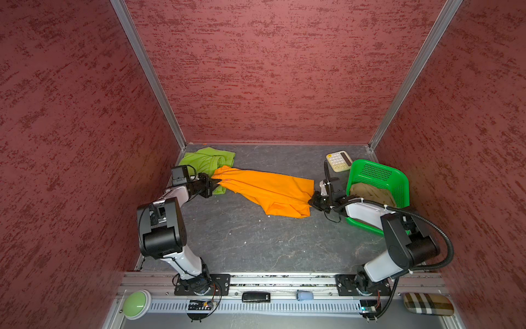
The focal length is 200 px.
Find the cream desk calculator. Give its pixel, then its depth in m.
(339, 161), 1.139 m
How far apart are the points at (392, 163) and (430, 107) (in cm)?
33.8
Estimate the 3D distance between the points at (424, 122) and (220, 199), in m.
1.011
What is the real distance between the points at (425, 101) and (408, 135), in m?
0.169
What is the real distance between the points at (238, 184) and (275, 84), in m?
0.516
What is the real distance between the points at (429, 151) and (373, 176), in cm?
28.6
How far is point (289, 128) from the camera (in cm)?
119.8
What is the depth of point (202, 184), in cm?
85.0
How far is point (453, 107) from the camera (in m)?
0.742
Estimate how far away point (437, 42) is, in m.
0.815
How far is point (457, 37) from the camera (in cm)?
73.2
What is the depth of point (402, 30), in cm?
80.6
